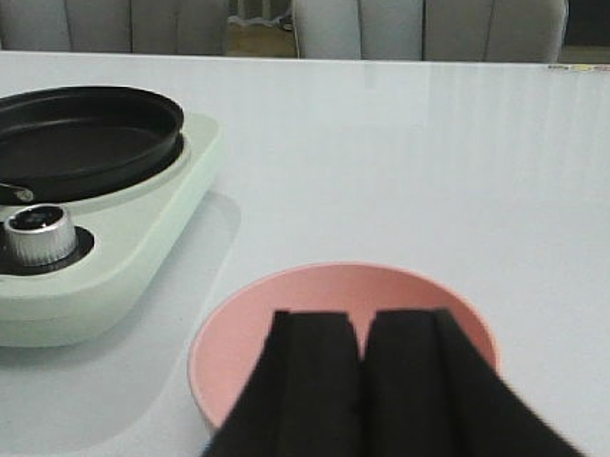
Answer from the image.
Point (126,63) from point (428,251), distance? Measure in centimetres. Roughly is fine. About 55 centimetres.
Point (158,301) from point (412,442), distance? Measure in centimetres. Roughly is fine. About 38 centimetres.
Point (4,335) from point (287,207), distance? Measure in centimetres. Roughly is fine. About 23 centimetres.
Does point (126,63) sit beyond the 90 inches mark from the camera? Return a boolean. False
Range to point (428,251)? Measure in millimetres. Point (428,251) sits about 490 millimetres away.
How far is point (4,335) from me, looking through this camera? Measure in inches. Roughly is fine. About 15 inches from the camera.
